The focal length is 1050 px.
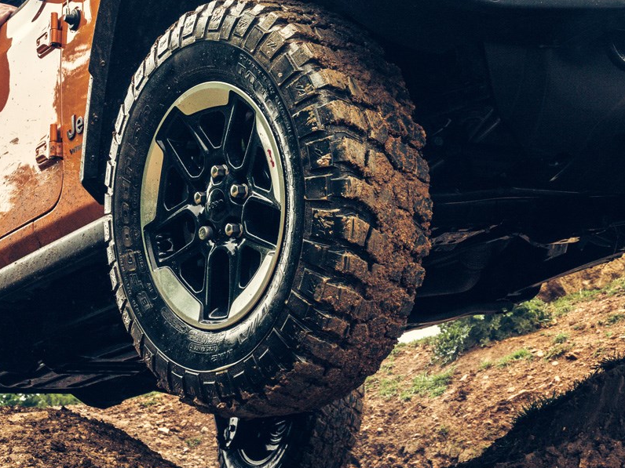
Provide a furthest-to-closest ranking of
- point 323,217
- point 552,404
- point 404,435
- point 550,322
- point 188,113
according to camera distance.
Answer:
point 550,322 > point 404,435 > point 552,404 > point 188,113 > point 323,217

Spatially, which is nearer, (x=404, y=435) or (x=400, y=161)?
(x=400, y=161)

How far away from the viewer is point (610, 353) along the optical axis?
579 cm

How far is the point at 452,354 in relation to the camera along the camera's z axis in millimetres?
8151

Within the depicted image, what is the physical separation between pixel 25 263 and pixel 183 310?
1174mm

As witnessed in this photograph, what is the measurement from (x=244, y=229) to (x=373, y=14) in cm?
58

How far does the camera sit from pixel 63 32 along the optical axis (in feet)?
11.4

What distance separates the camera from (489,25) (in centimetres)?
228

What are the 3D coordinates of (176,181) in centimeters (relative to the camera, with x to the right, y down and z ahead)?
(-35, -14, 272)

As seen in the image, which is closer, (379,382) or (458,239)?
(458,239)

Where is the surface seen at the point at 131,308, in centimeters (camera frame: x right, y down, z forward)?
(-47, 19, 278)

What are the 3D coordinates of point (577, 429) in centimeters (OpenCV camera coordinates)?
(86, 63, 345)

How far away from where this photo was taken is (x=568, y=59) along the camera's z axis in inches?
92.1

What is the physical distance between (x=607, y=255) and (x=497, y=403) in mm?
2591

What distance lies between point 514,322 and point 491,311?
4206mm

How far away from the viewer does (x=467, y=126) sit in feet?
8.43

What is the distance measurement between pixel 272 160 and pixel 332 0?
41cm

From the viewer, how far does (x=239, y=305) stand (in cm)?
247

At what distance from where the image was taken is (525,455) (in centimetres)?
332

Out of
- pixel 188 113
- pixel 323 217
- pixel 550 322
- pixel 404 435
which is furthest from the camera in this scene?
pixel 550 322

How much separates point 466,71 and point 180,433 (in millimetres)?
5851

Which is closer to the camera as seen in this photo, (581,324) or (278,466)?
(278,466)

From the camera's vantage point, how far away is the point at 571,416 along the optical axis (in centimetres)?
361
